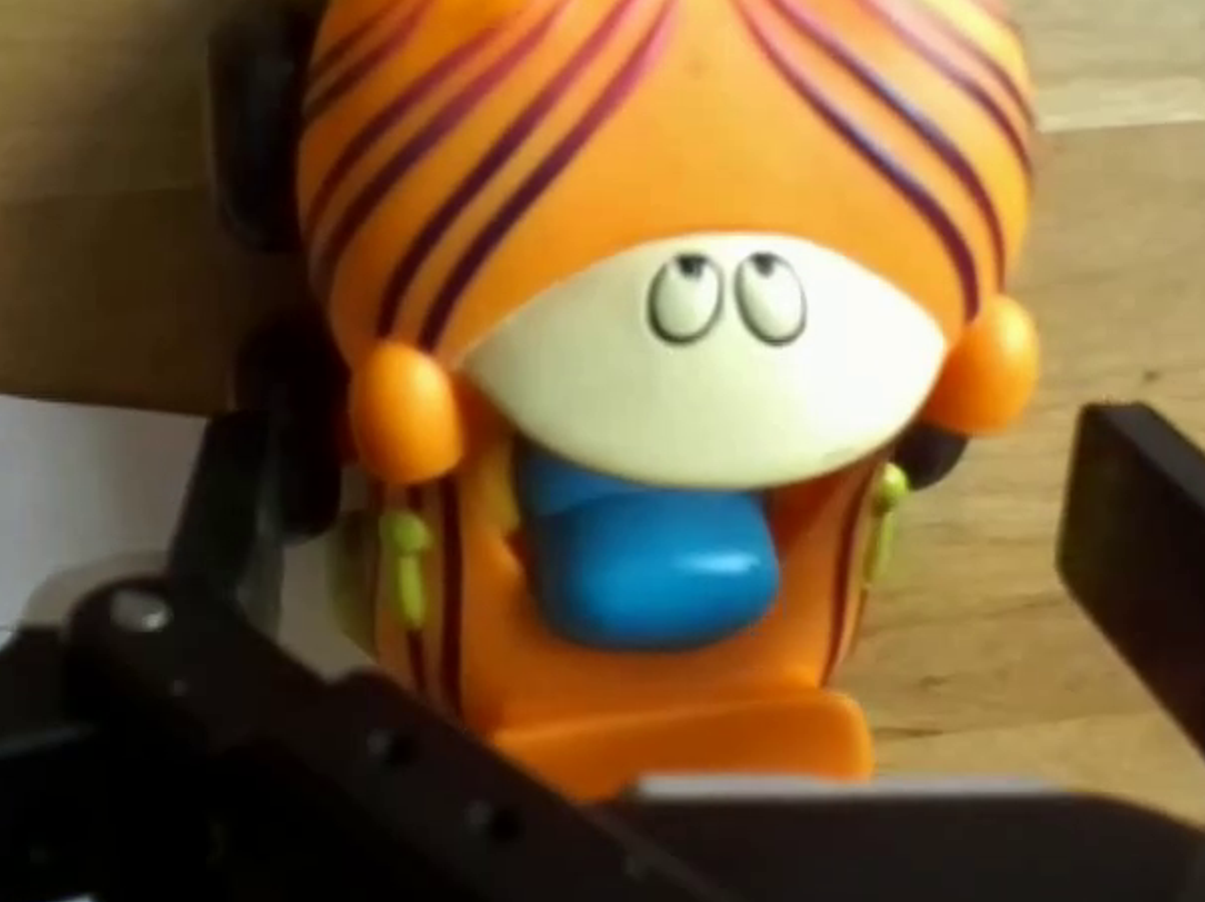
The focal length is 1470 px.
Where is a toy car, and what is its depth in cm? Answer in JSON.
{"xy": [625, 151], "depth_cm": 13.7}
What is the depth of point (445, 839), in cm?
8.4
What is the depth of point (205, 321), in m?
0.203
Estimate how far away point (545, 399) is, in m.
0.142
